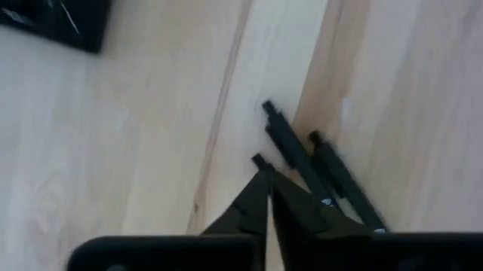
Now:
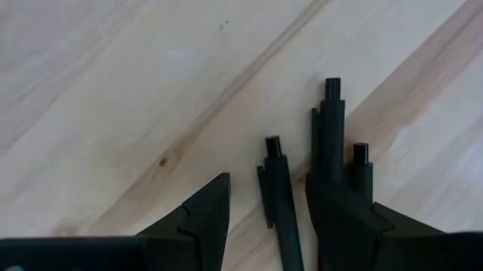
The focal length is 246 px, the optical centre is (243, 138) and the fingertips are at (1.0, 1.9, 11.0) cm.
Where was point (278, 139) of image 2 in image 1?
[259, 155]
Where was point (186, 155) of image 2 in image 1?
[207, 194]
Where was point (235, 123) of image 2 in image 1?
[226, 160]
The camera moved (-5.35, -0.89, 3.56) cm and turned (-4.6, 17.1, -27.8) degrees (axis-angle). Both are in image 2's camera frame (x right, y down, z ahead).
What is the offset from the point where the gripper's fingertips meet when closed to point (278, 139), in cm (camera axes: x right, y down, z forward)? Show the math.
Match in image 1: (259, 155)
Lens distortion: small
Without the rotation = (259, 155) rotated by (4.6, -17.1, 27.8) degrees = (182, 124)
Parallax in x = 182 - 278 = -96 px
Pixels from centre = 182 - 243 = -61 px
Depth = (focal length * move right - pixels from centre * move ahead) / parallax = (246 * (-5.35) - (-61) * 3.56) / (-96) = (-1316.1 - (-217.16)) / (-96) = -1098.94 / (-96) = 11.4 cm
Right of the camera = (x - centre x) * depth / focal length = (278 - 243) * 11.4 / 246 = 1.6 cm
Down from the camera = (y - centre y) * depth / focal length = (139 - 138) * 11.4 / 246 = 0.0 cm
From the fingertips = (right, down, depth) - fingertips = (1.6, 0.0, 11.4) - (1.0, 1.9, 11.0) = (0.6, -1.9, 0.4) cm
Is that point where the fingertips would close? maybe
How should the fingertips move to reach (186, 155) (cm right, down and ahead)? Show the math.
Match in image 1: (207, 194)
Lens distortion: small
Without the rotation = (207, 194) rotated by (4.6, -17.1, 27.8) degrees = (110, 135)
Parallax in x = 110 - 186 = -76 px
Pixels from centre = 110 - 243 = -133 px
Depth = (focal length * move right - pixels from centre * move ahead) / parallax = (246 * (-5.35) - (-133) * 3.56) / (-76) = (-1316.1 - (-473.48)) / (-76) = -842.62 / (-76) = 11.1 cm
Right of the camera = (x - centre x) * depth / focal length = (186 - 243) * 11.1 / 246 = -2.6 cm
Down from the camera = (y - centre y) * depth / focal length = (155 - 138) * 11.1 / 246 = 0.8 cm
From the fingertips = (right, down, depth) - fingertips = (-2.6, 0.8, 11.1) - (1.0, 1.9, 11.0) = (-3.6, -1.1, 0.1) cm
Is that point where the fingertips would close? maybe
